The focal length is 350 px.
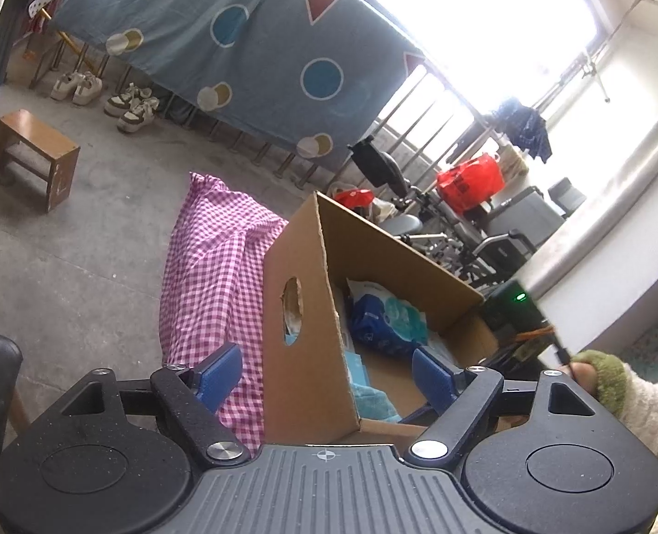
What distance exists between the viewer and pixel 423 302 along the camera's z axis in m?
0.54

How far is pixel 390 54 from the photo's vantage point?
142.4 centimetres

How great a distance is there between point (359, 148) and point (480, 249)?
0.63m

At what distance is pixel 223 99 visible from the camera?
1.47m

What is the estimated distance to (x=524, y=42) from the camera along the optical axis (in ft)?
5.10

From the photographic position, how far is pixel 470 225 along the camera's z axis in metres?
1.43

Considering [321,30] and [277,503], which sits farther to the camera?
[321,30]

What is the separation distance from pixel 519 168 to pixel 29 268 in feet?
7.88

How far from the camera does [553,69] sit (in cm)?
166.5

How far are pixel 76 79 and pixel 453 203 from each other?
71.64 inches

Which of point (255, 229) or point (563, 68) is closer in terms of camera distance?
point (255, 229)

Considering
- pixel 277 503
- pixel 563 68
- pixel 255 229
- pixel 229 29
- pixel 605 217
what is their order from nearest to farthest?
pixel 277 503
pixel 255 229
pixel 605 217
pixel 229 29
pixel 563 68

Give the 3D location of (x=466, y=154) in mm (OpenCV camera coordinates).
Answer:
(789, -648, 1810)

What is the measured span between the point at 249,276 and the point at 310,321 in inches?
5.48

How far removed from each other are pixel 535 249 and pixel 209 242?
1354 millimetres

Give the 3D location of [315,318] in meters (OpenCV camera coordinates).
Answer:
(-0.010, 0.039, 0.266)

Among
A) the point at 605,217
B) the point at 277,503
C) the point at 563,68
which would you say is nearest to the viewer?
the point at 277,503

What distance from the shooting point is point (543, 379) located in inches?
3.27

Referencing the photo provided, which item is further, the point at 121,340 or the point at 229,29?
the point at 229,29

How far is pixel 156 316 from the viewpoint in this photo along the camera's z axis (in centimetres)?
78.2

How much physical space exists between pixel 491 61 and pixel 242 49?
55.82 inches

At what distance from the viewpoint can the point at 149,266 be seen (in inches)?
34.22

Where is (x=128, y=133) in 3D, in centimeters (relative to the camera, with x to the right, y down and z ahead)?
(-84.7, -56.7, 121.6)
